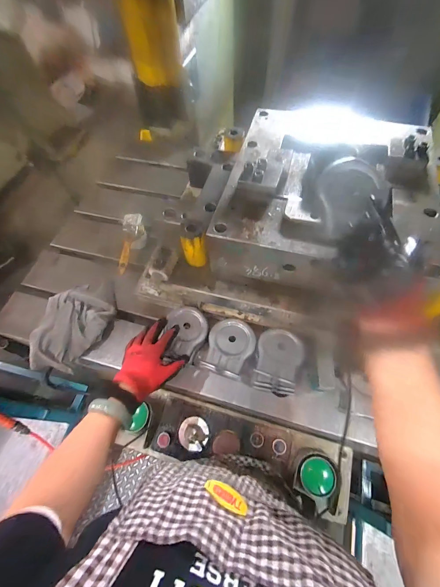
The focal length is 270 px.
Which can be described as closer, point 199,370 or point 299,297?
point 299,297

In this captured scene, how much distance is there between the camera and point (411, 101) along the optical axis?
1179 millimetres

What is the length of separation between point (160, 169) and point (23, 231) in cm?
135.7

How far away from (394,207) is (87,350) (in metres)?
0.695

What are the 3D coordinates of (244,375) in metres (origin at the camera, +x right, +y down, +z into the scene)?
(0.053, 0.176, 0.579)

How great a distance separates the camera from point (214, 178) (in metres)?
0.610

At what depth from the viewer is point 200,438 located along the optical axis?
0.592 metres

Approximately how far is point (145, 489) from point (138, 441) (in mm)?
356

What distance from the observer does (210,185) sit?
608mm

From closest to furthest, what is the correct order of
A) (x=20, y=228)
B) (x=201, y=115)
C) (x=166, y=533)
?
(x=166, y=533) < (x=201, y=115) < (x=20, y=228)

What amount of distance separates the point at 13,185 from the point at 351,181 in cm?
221.5

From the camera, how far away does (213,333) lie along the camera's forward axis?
576mm

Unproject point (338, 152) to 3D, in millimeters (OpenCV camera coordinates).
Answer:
(211, -251, 476)

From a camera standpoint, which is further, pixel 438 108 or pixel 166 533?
pixel 438 108

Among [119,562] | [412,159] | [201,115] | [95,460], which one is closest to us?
[119,562]

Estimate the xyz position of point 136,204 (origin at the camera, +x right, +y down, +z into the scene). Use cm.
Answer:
(-29.9, -31.7, 96.0)

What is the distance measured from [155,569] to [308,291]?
1.369ft

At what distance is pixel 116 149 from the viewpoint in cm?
91.7

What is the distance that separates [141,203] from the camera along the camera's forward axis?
3.171 ft

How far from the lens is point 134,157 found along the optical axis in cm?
93.2

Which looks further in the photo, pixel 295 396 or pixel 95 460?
pixel 295 396

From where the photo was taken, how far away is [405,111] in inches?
47.51

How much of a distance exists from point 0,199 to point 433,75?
93.90 inches
